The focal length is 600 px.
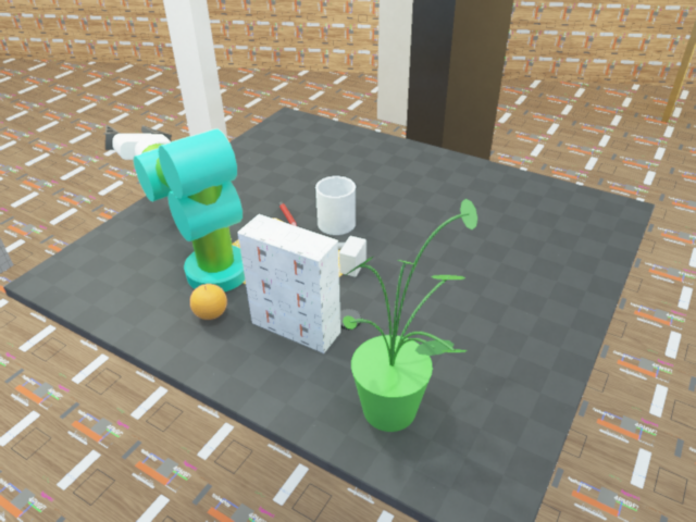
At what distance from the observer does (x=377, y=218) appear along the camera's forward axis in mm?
1430

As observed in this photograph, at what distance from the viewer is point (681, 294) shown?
250.1cm

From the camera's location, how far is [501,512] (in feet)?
2.826

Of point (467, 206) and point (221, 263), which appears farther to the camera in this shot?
point (221, 263)

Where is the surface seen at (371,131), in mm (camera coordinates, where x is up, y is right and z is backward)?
(381, 69, -1773)

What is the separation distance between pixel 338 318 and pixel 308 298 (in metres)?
0.103

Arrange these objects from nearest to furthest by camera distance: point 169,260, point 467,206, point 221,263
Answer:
point 467,206 < point 221,263 < point 169,260

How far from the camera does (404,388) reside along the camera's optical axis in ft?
2.939

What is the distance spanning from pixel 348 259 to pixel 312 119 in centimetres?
74.6

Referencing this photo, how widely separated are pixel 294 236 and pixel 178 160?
0.241 m

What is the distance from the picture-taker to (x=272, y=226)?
1037 millimetres

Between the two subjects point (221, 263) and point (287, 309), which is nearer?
point (287, 309)

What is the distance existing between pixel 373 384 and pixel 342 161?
0.866m

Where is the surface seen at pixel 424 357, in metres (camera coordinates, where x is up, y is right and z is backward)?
(-0.150, 0.120, -0.943)

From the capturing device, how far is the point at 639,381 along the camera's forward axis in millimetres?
2152

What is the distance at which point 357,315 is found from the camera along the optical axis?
116.2 centimetres

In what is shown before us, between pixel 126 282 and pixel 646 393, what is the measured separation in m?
1.777

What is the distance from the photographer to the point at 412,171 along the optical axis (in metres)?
1.593

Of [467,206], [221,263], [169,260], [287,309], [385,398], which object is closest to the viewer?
[467,206]

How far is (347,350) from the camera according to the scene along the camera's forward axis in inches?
43.51

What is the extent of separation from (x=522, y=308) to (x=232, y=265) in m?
0.588

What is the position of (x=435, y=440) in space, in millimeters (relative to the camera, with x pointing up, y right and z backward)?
(-284, 138, -955)
